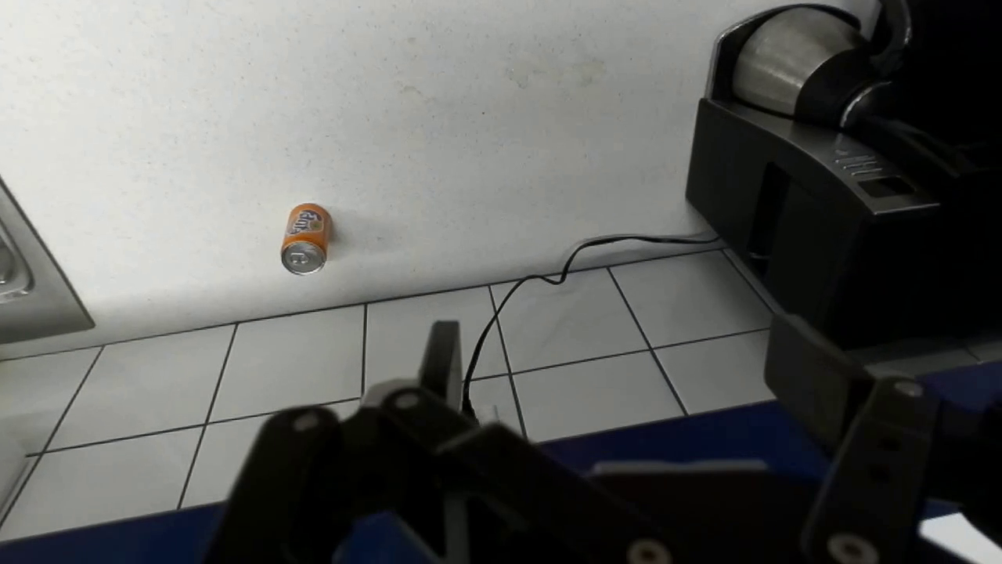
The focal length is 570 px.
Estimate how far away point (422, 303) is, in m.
0.92
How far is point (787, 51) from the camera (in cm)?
70.8
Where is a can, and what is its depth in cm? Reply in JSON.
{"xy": [308, 229], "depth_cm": 75.2}
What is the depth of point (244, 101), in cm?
71.3
